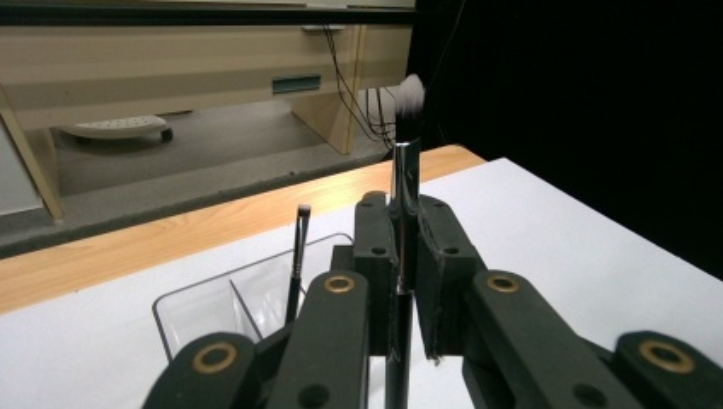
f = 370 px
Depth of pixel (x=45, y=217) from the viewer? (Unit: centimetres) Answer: Roughly 122.9 cm
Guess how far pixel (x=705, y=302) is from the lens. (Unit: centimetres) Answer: Roughly 39.6 cm
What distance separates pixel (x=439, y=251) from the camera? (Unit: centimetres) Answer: Roughly 8.2 cm
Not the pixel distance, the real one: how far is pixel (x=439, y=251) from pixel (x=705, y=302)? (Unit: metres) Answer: Roughly 0.482 m
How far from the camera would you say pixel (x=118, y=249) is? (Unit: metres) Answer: Roughly 0.386 m
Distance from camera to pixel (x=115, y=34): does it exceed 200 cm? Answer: No
